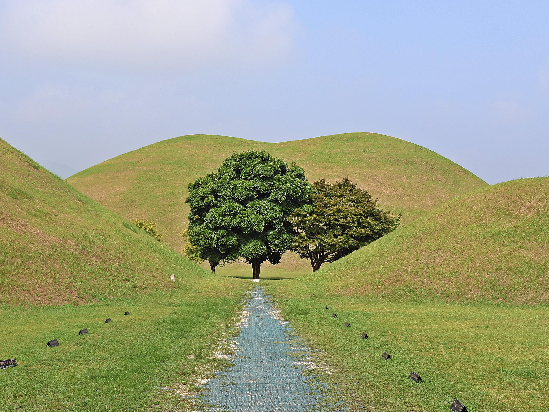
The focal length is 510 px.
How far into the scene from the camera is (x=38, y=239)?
36.9 metres

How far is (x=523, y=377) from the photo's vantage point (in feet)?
42.3

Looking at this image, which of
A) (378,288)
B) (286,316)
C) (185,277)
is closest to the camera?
(286,316)

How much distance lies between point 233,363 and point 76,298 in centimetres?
1981

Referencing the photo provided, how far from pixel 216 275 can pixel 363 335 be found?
131 ft

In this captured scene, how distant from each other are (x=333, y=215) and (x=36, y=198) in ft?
109

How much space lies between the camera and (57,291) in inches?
1243

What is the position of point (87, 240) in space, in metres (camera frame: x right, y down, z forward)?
(-14.57, 2.64, 40.97)

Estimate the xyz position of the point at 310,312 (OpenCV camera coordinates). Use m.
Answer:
(1.90, 5.57, 26.81)

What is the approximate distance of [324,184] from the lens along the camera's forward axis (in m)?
69.7

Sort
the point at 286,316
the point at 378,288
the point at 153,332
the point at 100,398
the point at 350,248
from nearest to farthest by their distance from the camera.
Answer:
the point at 100,398, the point at 153,332, the point at 286,316, the point at 378,288, the point at 350,248

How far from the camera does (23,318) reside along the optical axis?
2558cm

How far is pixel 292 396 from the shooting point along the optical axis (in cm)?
1117

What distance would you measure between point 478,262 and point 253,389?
30335 millimetres

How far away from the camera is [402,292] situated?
36.2m

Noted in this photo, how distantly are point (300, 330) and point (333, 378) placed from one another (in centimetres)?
815

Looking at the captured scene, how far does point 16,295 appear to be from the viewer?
98.3 ft

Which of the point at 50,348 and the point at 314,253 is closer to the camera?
the point at 50,348

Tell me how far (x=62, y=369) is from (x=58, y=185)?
41.5 metres

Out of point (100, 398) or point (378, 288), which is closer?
point (100, 398)

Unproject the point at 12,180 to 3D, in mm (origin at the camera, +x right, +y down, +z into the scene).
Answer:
(-22565, -2243, 45414)

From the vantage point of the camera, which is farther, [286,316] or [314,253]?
[314,253]

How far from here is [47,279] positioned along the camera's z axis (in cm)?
3250
